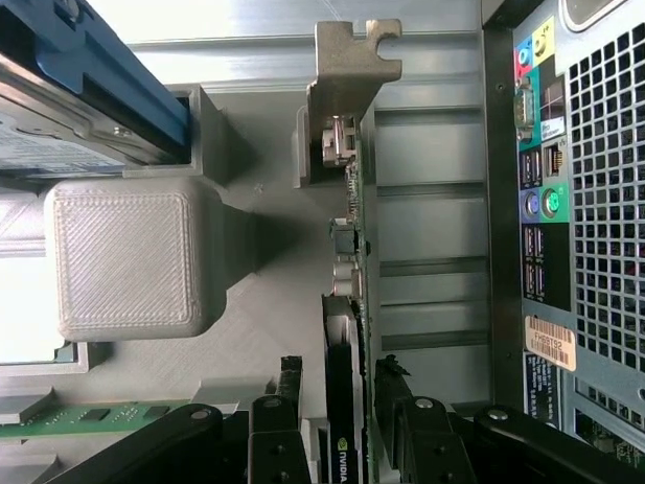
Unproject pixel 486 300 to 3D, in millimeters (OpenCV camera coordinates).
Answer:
(87, 31, 217)

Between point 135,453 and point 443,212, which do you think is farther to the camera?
point 443,212

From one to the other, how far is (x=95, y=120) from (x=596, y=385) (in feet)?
0.63

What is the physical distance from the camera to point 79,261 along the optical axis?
0.231 feet

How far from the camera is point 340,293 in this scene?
146mm

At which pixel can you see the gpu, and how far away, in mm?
(351, 251), 139 mm

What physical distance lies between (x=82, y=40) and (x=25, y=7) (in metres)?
0.02

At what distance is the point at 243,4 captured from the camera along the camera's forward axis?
0.704ft

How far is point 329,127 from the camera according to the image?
14.3 cm

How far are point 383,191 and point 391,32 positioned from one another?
0.13m

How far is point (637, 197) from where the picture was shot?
13.2 centimetres

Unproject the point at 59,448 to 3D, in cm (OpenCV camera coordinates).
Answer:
(-13.6, 10.7, 20.9)

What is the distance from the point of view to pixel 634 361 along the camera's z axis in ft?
0.45

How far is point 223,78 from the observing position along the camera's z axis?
21.5 centimetres

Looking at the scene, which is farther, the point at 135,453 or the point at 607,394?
the point at 607,394

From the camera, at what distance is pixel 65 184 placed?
71 mm

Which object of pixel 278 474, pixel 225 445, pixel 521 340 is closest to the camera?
pixel 278 474

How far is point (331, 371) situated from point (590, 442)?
0.15 m
